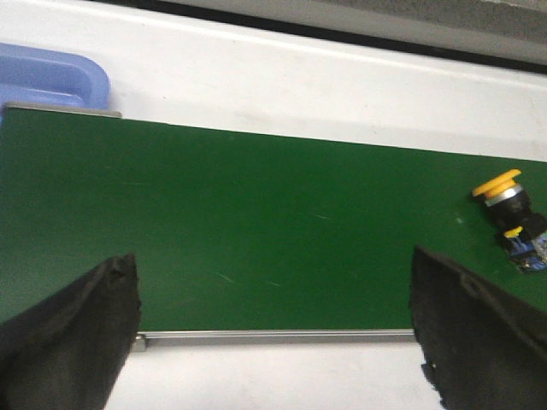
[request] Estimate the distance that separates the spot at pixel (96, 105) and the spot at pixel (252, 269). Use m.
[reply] 0.192
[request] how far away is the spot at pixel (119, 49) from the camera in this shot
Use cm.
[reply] 40.1
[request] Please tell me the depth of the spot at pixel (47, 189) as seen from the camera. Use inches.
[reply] 10.6
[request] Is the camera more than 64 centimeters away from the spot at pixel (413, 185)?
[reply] No.
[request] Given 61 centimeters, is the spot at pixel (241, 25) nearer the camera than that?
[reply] Yes.
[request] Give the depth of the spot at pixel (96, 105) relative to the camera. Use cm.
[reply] 34.6
